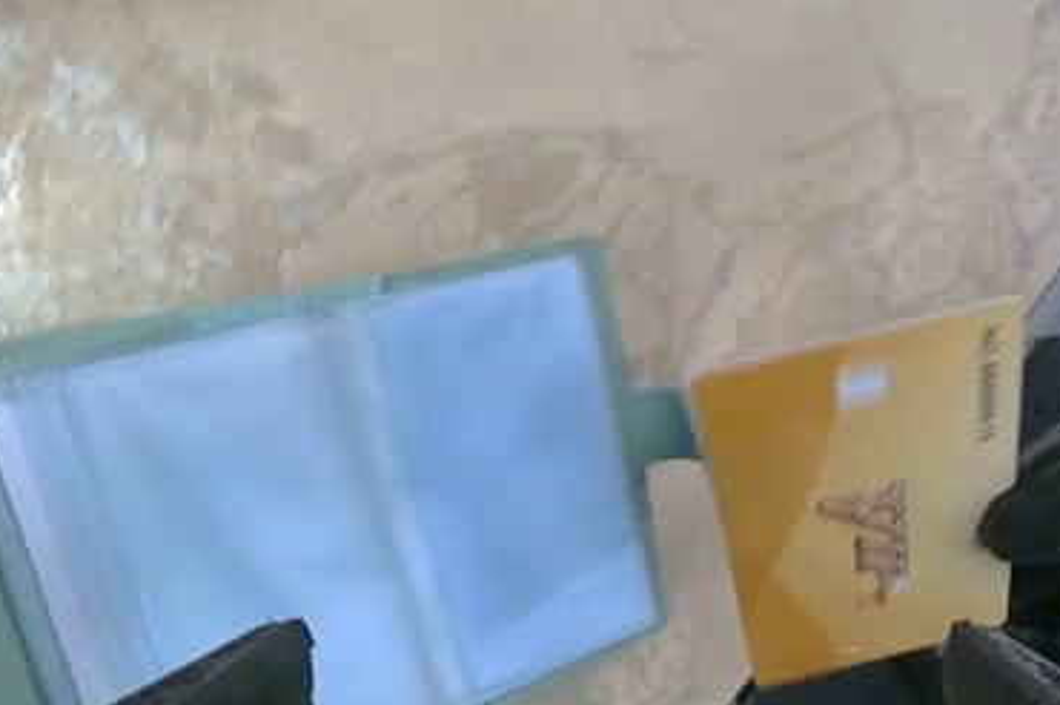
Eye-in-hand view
width across the gold card - 5.3 cm.
the gold card depth - 18.9 cm.
